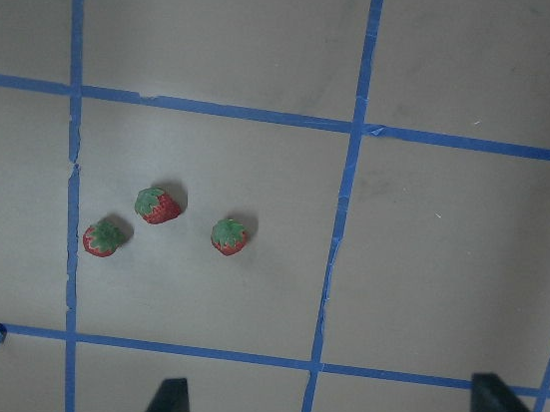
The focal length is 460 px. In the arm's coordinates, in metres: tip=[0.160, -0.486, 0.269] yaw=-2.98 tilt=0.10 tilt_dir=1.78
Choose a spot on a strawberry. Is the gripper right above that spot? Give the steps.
Strawberry: pixel (156, 206)
Where the gripper would land: (306, 224)
Offset right in the image ≈ -0.127 m
Offset up in the image ≈ 0.026 m
Image right, in the arm's axes = (cos(yaw), sin(yaw)) = (cos(-2.98), sin(-2.98)) = (-0.987, -0.161)
Image up, in the arm's axes = (-sin(yaw), cos(yaw)) = (0.161, -0.987)
Move = offset right × image right + offset up × image up = -0.127 × (-0.987, -0.161) + 0.026 × (0.161, -0.987) = (0.130, -0.005) m
New position = tip + move = (0.160, -0.486) + (0.130, -0.005) = (0.290, -0.491) m
Length of the move = √(0.130² + (-0.005)²) = 0.130 m
Lined up (within 0.02 m)? 0.130 ≥ 0.02, so no
